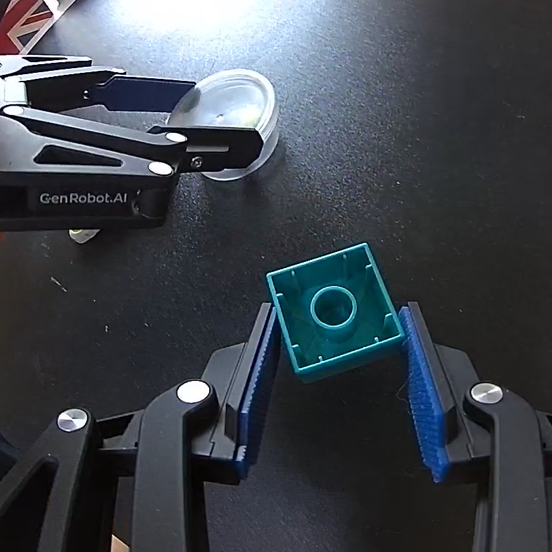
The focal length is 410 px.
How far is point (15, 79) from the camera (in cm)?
13.3
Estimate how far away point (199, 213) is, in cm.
19.8
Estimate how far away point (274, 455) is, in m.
0.139
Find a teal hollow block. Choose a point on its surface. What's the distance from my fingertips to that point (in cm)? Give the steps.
Where the fingertips would meet: at (339, 328), depth ≈ 12.9 cm
Teal hollow block: at (338, 319), depth ≈ 11.5 cm
Ahead = object depth - fingertip depth = 11.5 - 12.9 = -1.4 cm
Right of the fingertips ≈ 0.0 cm
Down from the fingertips ≈ -0.7 cm
Distance = sqrt(ahead^2 + right^2 + down^2) = sqrt((-1.4)^2 + 0.0^2 + (-0.7)^2) = 1.6 cm
